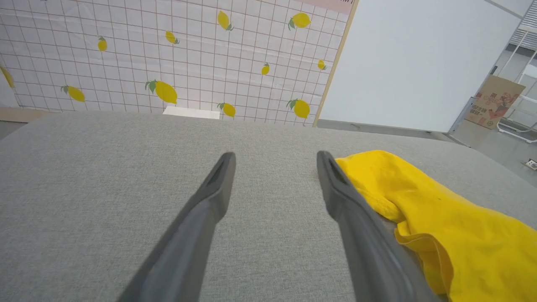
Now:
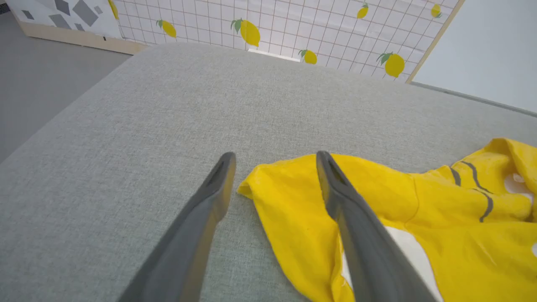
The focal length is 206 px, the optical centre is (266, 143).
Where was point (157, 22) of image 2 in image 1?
[62, 87]
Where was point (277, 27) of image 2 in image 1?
[192, 85]
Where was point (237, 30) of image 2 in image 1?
[152, 90]
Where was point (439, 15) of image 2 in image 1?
[324, 67]
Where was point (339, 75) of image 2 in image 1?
[235, 127]
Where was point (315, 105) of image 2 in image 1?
[204, 159]
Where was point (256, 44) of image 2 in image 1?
[173, 102]
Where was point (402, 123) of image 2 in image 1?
[285, 163]
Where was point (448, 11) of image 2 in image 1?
[330, 64]
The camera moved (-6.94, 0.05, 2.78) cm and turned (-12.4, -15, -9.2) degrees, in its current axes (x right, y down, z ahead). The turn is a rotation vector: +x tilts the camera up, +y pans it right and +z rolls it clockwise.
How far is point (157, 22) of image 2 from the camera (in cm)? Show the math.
Same point in image 1: (62, 87)
Lens distortion: too large to triangulate
Depth ≈ 82.4 cm
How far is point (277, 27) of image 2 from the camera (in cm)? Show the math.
Same point in image 1: (192, 85)
Lens distortion: small
With the camera's turn undone = (192, 85) rotated by (12.4, 15, 9.2) degrees = (259, 30)
Parallax in x = 259 − 277 = -18 px
Pixels from centre = 259 − 266 = -7 px
Depth = (focal length × move right − pixels from centre × move ahead) / parallax = (206 × (-6.94) − (-7) × 2.78) / (-18) = (-1429.64 − (-19.46)) / (-18) = -1410.18 / (-18) = 78.3 cm
